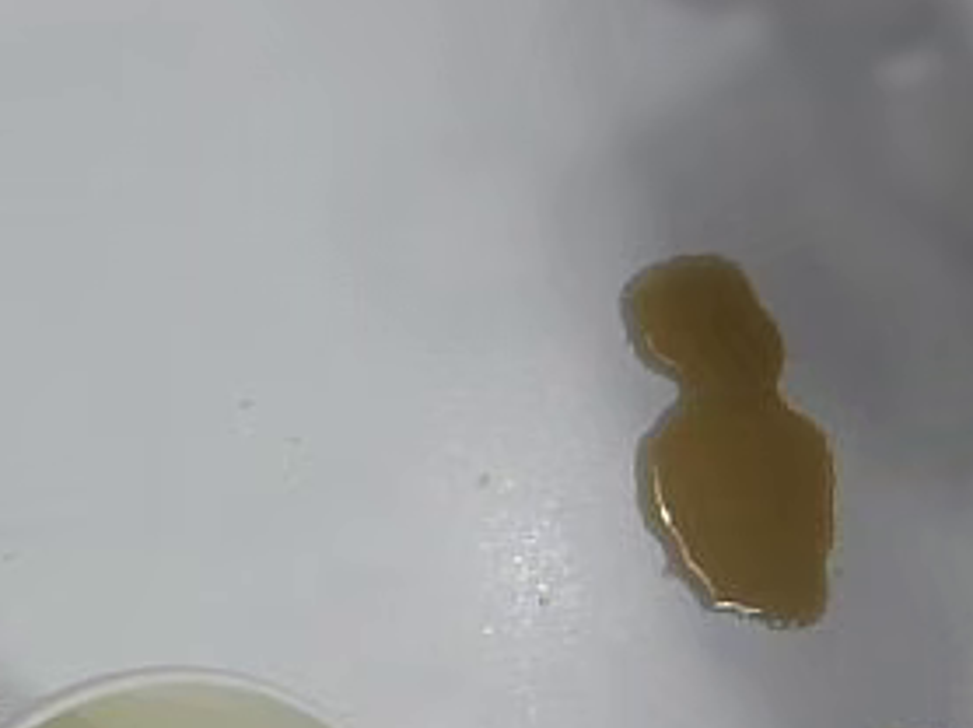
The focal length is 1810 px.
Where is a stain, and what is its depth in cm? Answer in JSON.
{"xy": [733, 474], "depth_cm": 31.7}
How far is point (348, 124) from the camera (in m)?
0.300
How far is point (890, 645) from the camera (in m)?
0.333
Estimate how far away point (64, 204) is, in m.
0.281
